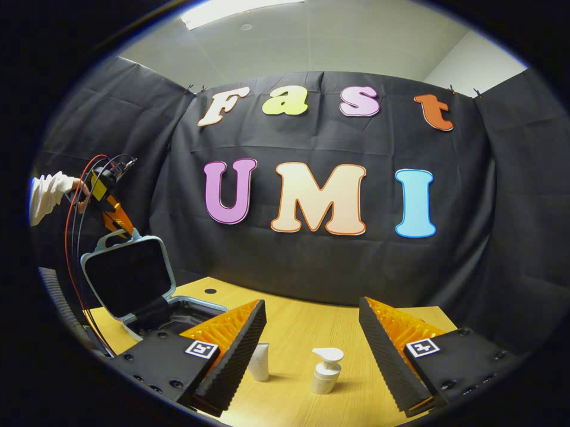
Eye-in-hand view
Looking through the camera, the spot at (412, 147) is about 655 mm away.
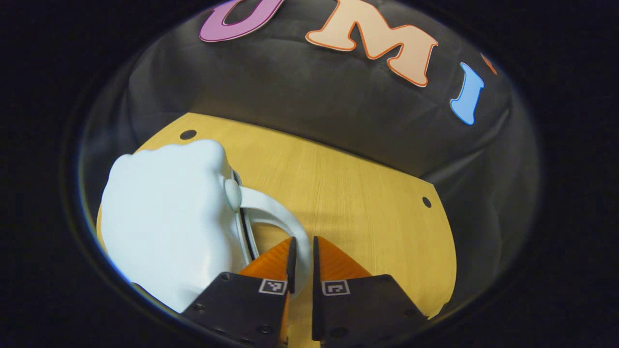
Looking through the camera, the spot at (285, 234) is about 262 mm away.
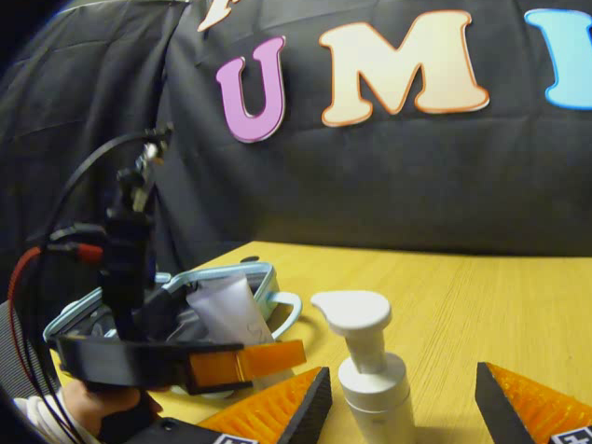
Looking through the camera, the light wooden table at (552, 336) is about 257 mm away.
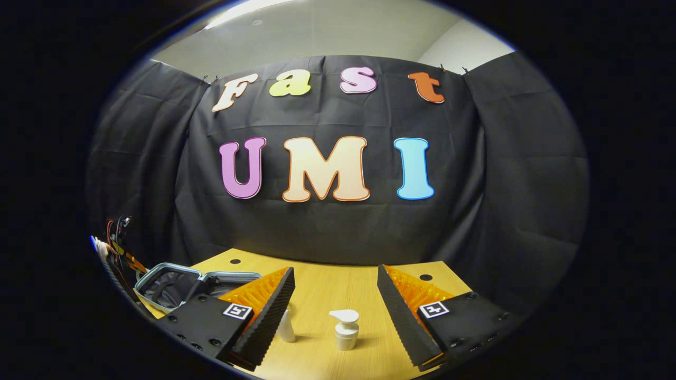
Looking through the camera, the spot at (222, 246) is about 776 mm away.
